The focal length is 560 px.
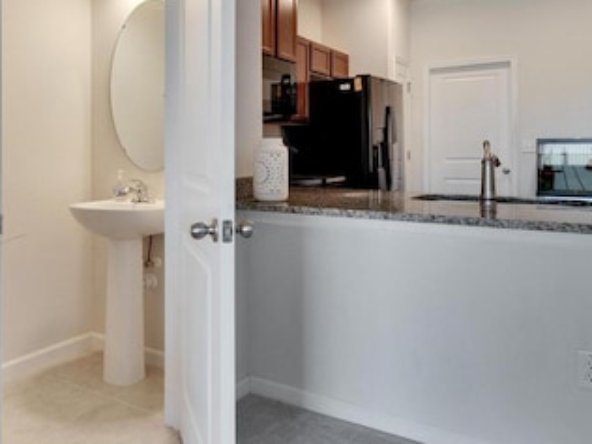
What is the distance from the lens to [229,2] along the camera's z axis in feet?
4.42

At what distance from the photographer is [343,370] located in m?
2.41

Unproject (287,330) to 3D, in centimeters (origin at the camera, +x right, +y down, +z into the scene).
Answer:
(-5, 46, 252)

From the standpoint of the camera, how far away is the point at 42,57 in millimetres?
2668

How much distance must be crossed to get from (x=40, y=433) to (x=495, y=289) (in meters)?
1.78

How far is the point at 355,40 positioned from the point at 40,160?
11.5 ft

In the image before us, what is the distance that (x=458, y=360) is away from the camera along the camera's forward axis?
2.18 metres

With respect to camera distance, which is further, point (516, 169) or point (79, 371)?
point (516, 169)

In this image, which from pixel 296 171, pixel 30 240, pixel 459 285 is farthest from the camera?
pixel 296 171

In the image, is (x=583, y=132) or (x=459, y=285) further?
(x=583, y=132)

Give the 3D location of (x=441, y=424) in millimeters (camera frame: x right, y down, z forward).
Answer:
(521, 733, 2236)

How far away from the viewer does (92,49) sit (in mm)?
2929

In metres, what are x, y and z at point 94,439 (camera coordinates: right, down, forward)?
(-0.77, 0.82, 2.15)

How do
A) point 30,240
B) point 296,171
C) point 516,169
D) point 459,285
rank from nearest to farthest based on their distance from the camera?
point 459,285 < point 30,240 < point 296,171 < point 516,169

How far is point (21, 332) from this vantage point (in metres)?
2.69

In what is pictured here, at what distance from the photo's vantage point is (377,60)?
5215 mm

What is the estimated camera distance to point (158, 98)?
9.28 ft

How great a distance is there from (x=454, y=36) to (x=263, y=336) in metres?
4.24

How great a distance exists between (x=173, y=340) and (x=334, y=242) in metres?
0.76

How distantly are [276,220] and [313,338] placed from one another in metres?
0.52

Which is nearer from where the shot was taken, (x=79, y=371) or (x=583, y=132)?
(x=79, y=371)

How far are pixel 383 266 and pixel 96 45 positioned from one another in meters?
1.96

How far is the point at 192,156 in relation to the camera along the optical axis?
179 centimetres
